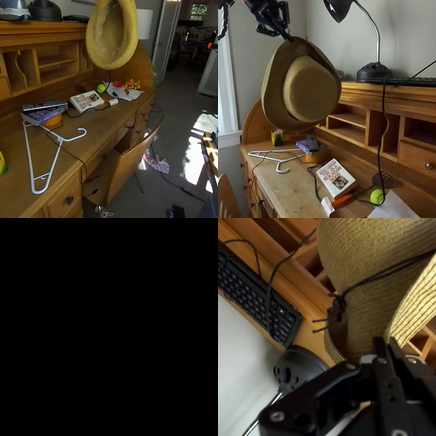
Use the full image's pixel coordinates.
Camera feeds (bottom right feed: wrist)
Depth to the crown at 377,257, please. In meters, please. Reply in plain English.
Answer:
The crown at 377,257 lies at roughly 0.174 meters from the camera.
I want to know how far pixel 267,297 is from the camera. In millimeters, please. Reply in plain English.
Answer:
From the lens, pixel 267,297 is about 450 millimeters away.
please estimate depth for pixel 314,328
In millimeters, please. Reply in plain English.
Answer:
The distance between the lens and pixel 314,328 is 458 millimeters.
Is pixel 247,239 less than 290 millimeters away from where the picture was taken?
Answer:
No.
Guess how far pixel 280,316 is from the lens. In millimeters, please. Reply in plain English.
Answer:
The distance between the lens and pixel 280,316 is 465 millimeters.
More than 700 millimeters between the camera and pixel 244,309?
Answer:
No.
